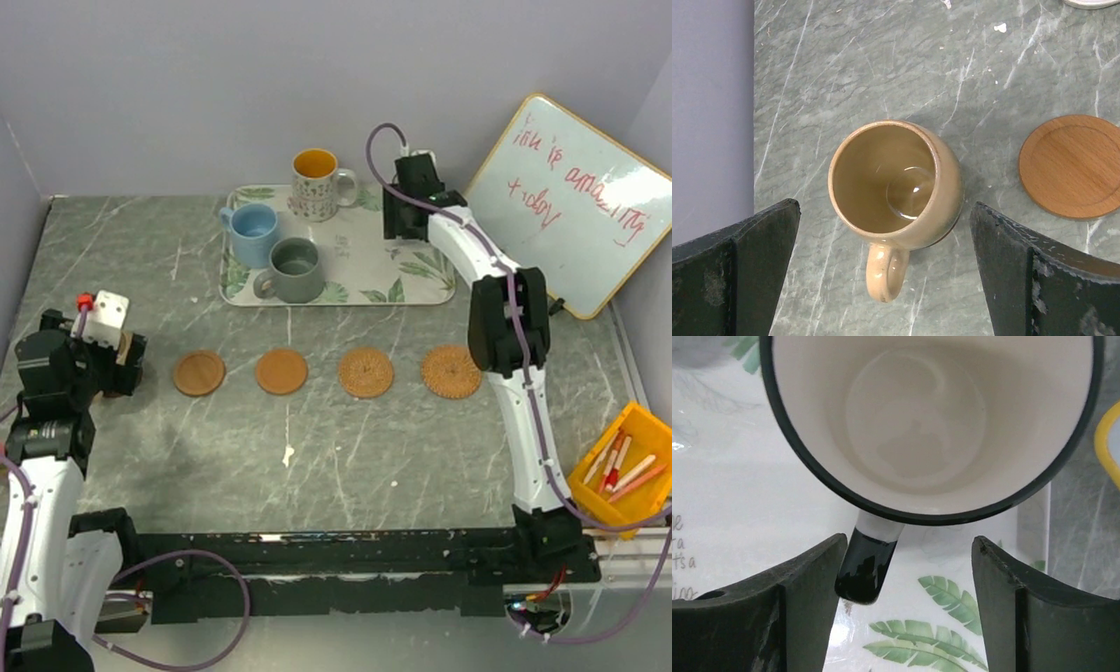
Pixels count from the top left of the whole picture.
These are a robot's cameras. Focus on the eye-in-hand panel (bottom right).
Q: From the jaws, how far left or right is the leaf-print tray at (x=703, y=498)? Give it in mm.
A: About 115 mm to the left.
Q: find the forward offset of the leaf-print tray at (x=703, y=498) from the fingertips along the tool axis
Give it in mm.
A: About 27 mm along the axis.
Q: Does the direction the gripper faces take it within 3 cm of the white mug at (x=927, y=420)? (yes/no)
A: no
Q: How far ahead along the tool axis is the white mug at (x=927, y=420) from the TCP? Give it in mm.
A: Roughly 42 mm.
